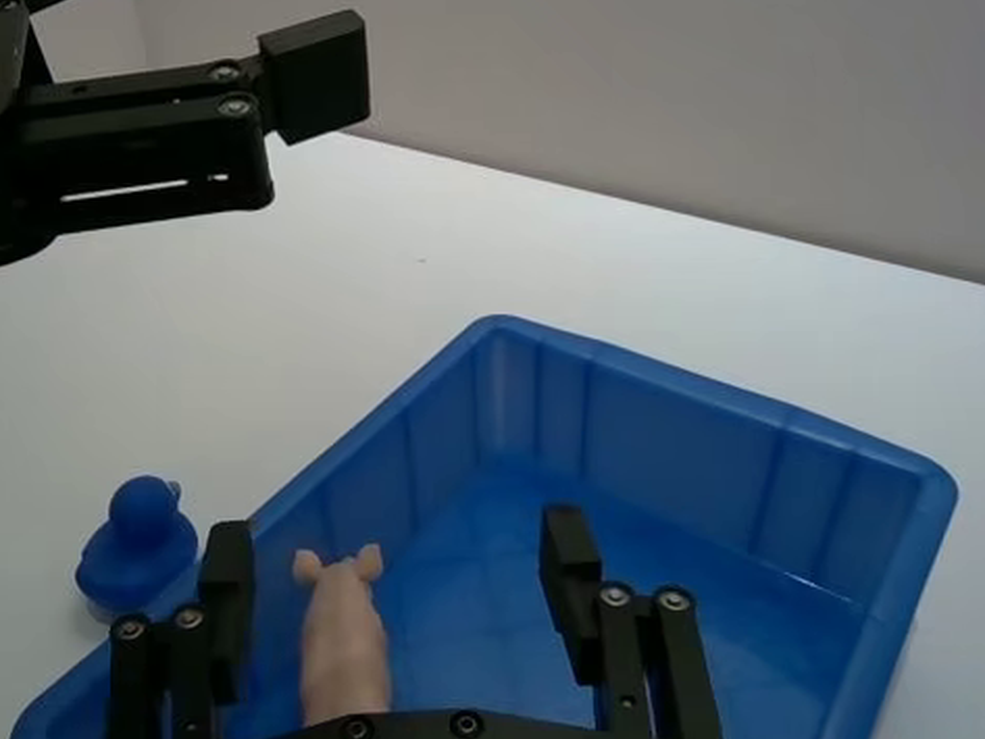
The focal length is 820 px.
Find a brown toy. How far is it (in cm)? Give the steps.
Location: (346, 669)
Opposite edges: (303, 637), (384, 631)
Size in pixels = sqrt((384 - 303)^2 + (637 - 631)^2) = 81 px
True size ≈ 2.5 cm
Distance from the camera = focal length * true size / size in pixels = 820 * 2.5 / 81 = 25.3 cm
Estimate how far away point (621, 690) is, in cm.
13.2
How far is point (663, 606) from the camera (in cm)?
14.7
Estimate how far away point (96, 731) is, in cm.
22.4
